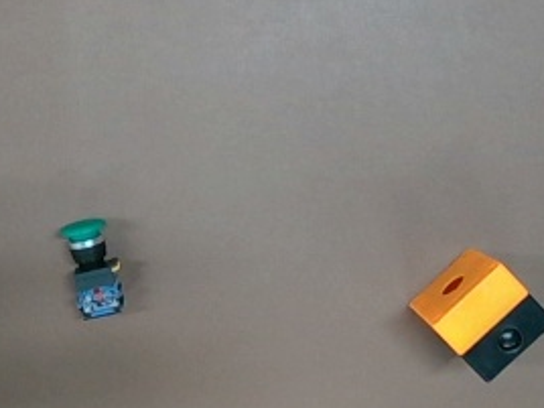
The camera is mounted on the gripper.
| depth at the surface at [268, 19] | 0.647 m. |
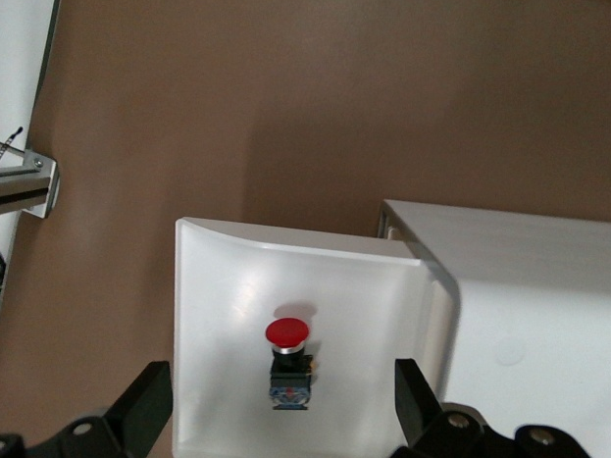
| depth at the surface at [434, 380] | 0.222 m. |
